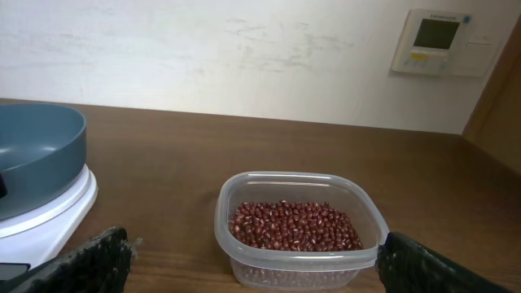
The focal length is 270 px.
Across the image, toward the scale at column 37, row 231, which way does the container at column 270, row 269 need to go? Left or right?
left
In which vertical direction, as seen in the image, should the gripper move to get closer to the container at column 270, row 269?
down
